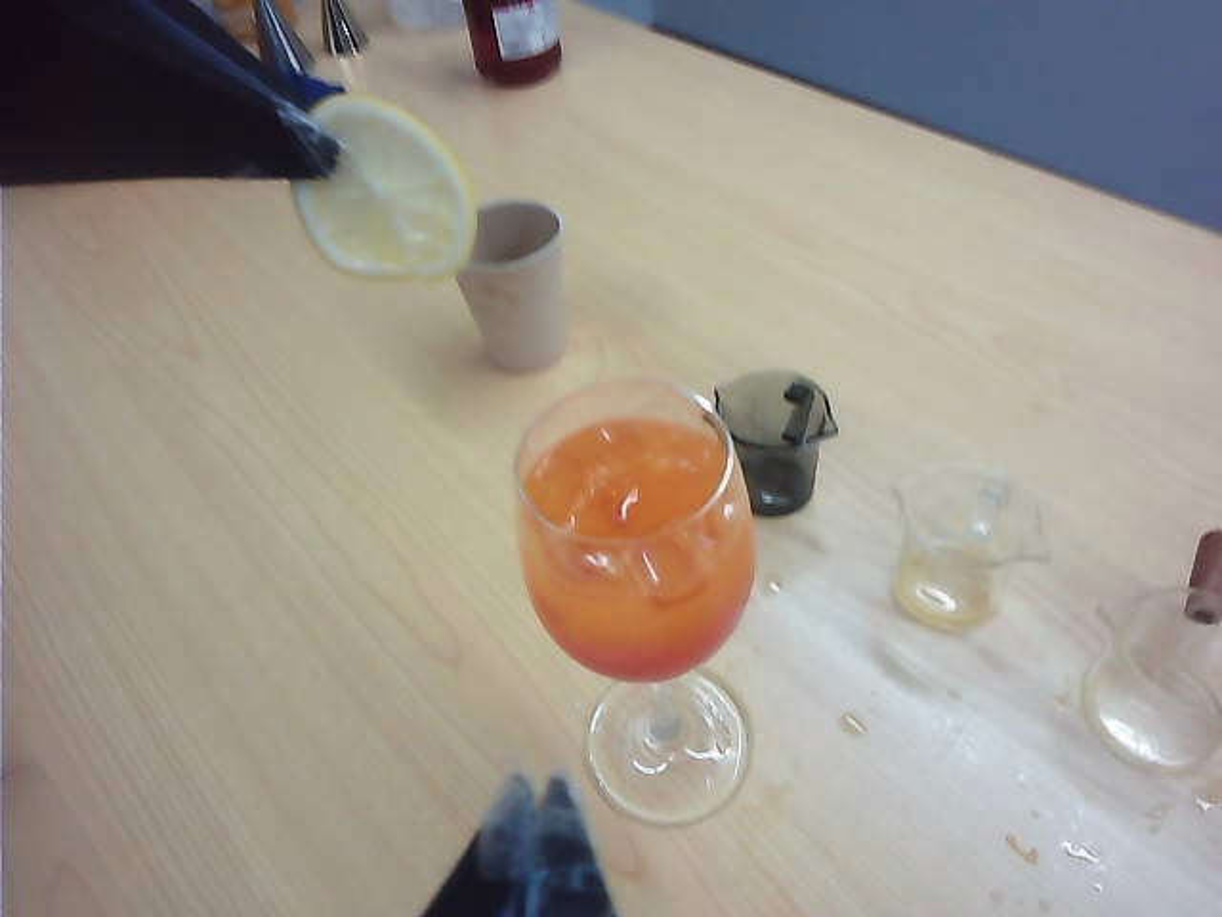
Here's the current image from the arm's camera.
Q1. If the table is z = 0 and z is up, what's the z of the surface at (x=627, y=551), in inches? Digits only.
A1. 7.4

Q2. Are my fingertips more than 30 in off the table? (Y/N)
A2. N

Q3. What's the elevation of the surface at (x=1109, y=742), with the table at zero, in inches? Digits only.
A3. 0.0

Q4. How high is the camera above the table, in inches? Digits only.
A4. 15.2

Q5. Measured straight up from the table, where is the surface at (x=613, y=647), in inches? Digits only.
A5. 6.1

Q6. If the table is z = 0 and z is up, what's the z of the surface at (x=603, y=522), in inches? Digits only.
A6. 7.0

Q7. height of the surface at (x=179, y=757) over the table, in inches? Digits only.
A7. 0.0

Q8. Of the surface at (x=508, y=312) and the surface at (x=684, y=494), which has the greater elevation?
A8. surface at (x=684, y=494)

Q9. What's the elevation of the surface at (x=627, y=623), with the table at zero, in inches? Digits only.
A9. 6.6

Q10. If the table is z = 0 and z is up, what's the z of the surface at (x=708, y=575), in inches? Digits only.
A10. 6.9

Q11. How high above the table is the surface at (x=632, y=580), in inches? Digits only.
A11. 7.1

